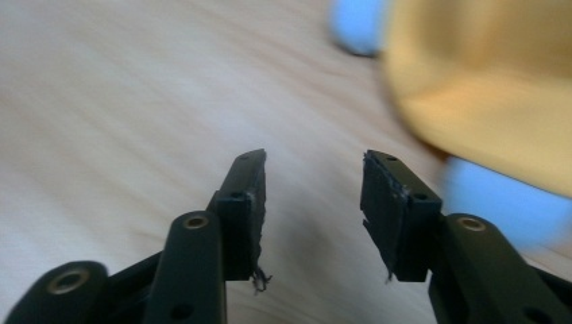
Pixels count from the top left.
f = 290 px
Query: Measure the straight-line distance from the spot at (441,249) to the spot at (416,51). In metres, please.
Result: around 0.123 metres
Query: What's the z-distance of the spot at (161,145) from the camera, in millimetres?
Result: around 142 millimetres
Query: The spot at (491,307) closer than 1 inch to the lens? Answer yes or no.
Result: no
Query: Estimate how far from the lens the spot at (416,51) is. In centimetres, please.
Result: around 15.5 centimetres
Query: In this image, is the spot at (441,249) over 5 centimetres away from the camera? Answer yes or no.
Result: yes
